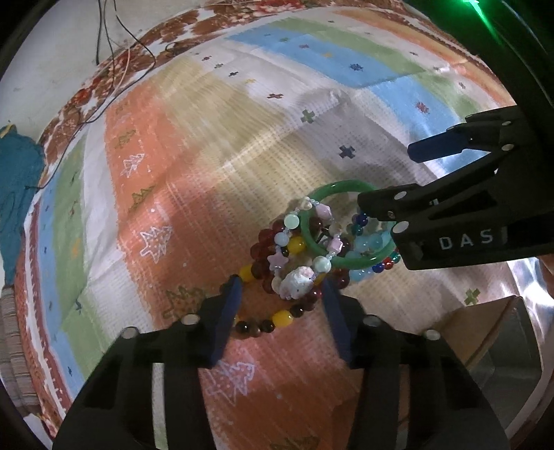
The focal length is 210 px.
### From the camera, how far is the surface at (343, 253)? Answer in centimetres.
Looks like 13.4 cm.

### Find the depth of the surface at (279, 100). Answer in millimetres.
The camera is 210 mm from the surface at (279, 100).

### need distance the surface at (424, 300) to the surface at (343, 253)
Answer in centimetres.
~8.1 cm

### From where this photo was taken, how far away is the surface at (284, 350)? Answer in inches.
It's 5.2 in away.

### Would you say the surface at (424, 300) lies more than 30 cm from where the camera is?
nope

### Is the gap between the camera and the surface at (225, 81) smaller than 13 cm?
nope

